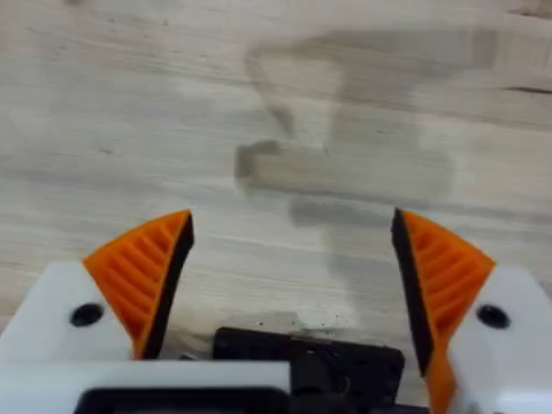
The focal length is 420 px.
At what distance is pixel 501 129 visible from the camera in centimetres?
38.1

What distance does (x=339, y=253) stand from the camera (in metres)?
0.421

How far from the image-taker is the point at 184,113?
1.257 ft

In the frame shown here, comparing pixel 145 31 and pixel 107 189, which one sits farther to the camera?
pixel 107 189

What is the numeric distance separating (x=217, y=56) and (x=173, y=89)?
0.050m

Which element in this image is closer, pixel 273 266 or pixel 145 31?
pixel 145 31

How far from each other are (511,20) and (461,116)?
0.088 m

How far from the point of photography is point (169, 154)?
39.5cm

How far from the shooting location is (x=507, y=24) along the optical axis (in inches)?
13.96

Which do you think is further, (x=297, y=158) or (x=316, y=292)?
(x=316, y=292)

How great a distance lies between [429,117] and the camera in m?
0.379

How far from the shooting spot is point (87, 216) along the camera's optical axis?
415mm

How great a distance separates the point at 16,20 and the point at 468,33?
1.277 feet

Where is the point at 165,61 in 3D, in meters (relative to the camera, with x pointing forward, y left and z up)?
(0.370, 0.098, 0.128)

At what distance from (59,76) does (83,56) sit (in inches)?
1.14

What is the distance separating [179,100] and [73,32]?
10.6cm

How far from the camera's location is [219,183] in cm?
40.2

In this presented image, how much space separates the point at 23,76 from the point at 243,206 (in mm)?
227

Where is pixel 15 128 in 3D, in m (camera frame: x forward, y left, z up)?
(0.391, 0.240, 0.073)

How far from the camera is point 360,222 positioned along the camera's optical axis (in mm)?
411

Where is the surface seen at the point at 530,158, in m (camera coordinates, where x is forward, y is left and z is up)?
(0.388, -0.238, 0.046)
